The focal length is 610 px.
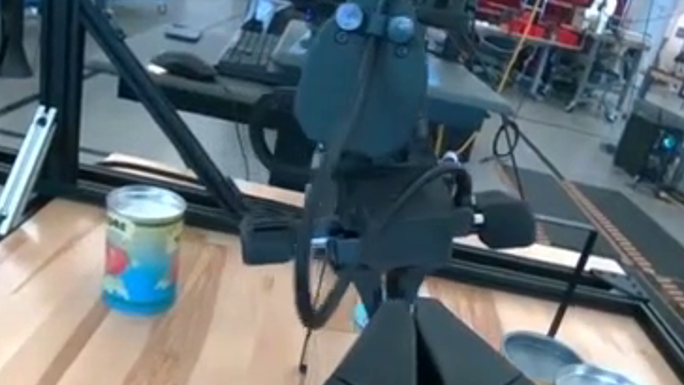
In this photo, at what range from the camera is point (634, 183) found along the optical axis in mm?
5116

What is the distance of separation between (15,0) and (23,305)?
4011mm

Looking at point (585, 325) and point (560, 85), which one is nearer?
point (585, 325)

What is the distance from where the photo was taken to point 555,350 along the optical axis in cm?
45.0

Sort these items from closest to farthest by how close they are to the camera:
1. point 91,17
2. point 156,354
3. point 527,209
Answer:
point 527,209
point 156,354
point 91,17

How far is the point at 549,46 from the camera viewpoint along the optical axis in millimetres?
5067

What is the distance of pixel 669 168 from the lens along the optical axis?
5.004 m

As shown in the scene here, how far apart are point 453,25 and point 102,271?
43.8 cm

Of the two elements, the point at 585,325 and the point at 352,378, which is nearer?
the point at 352,378

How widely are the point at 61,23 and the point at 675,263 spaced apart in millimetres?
3923

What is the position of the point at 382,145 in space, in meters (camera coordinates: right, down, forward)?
(0.019, -0.022, 0.297)

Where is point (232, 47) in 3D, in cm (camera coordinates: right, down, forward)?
(-25.3, -33.1, 142.8)

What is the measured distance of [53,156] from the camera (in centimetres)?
71.3

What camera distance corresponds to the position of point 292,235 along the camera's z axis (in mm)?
366

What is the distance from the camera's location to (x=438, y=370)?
78mm

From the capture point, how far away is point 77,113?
0.712 metres

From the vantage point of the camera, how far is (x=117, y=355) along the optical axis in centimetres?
49.5

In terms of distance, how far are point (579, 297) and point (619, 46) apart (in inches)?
192.59

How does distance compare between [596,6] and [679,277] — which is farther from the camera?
[596,6]

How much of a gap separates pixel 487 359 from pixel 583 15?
5.523 metres

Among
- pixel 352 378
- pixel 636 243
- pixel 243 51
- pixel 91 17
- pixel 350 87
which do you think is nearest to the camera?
pixel 352 378

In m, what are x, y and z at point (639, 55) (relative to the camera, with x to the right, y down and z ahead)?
(2.414, -1.108, 5.015)

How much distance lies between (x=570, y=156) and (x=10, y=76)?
13.828 feet
